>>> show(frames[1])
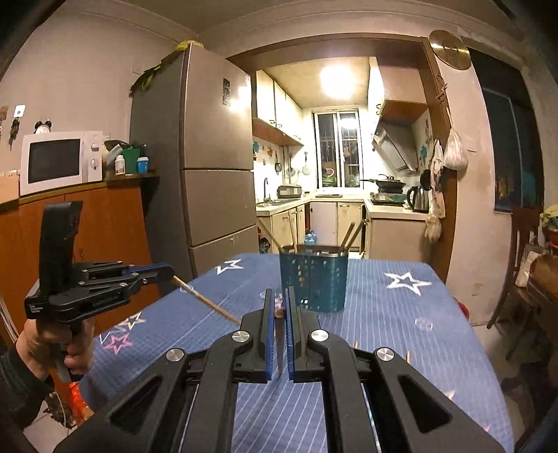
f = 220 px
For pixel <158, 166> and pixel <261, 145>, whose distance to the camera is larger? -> Pixel <261, 145>, I'd say.
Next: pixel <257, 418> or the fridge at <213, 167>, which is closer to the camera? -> The closer one is pixel <257, 418>.
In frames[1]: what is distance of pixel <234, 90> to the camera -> Pixel <234, 90> sits about 1022 millimeters away.
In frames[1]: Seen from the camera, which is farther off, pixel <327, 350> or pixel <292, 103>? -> Pixel <292, 103> is more distant.
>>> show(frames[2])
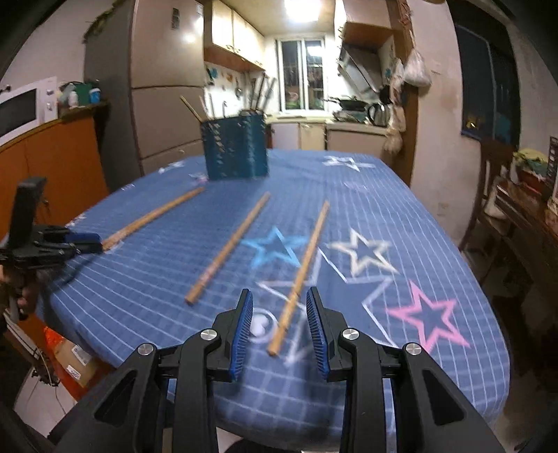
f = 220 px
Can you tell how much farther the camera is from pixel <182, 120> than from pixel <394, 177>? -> My estimate is 522 millimeters.
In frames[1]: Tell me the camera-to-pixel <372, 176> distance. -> Roughly 3090 millimeters from the viewpoint.
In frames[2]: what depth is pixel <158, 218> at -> 308 millimeters, roughly.
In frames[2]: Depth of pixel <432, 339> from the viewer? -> That's 112 millimeters.
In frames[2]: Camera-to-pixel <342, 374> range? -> Looks like 62 millimeters.
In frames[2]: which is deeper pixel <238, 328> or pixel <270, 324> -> Pixel <270, 324> is deeper.
